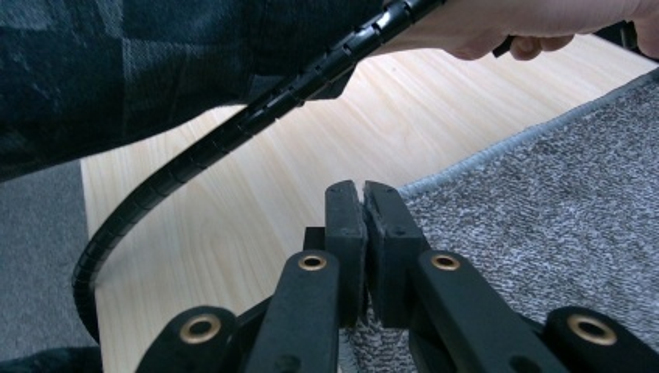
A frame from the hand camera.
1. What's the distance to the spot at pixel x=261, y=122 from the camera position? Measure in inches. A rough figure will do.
around 4 in
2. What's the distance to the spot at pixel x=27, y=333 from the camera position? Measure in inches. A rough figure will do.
around 30 in
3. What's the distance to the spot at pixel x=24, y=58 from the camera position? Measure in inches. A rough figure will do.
around 4 in
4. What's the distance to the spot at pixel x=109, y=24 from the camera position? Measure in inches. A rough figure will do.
around 4 in
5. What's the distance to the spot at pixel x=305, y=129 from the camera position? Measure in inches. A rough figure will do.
around 12 in
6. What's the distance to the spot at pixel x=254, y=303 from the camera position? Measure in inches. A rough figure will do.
around 8 in
